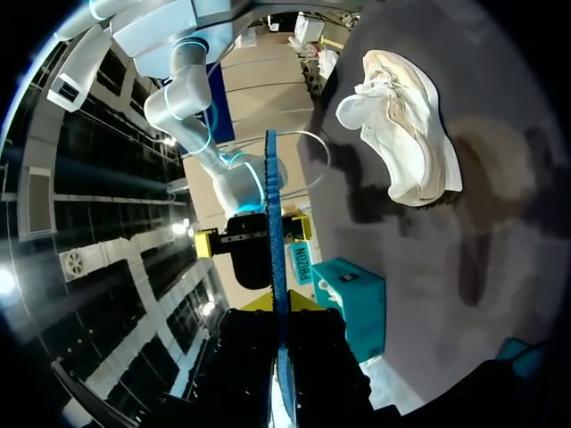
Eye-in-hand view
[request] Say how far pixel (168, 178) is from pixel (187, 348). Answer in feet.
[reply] 17.4
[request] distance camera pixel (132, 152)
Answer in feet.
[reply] 11.7
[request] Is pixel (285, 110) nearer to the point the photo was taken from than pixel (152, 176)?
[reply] yes
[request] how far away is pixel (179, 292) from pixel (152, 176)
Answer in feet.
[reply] 11.4
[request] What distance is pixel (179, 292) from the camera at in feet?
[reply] 15.4
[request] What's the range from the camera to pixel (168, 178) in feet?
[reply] 17.1
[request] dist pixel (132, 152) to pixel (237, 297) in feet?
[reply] 14.8
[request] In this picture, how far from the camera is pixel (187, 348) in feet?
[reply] 13.2
